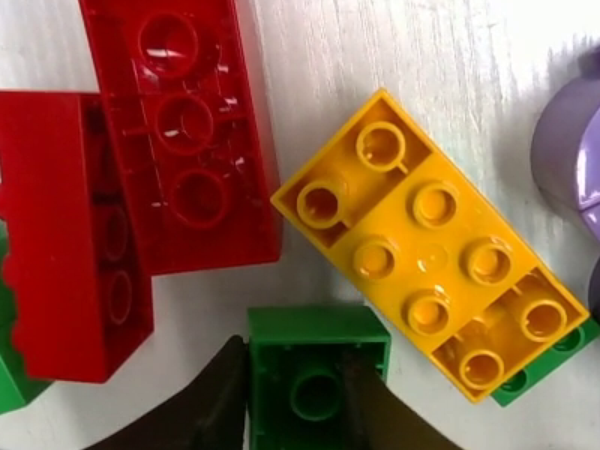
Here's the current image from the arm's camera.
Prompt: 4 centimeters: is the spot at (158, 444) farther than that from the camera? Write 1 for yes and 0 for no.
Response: 1

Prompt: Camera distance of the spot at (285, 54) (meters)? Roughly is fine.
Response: Looks like 0.14 meters.

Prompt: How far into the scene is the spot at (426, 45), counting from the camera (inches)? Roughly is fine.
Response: Looks like 5 inches.

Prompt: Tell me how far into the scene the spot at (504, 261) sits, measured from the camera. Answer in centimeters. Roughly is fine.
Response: Looks like 12 centimeters.

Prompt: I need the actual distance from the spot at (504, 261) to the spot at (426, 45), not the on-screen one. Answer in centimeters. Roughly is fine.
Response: They're about 5 centimeters apart.

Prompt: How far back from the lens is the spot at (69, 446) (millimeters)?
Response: 172 millimeters, roughly.

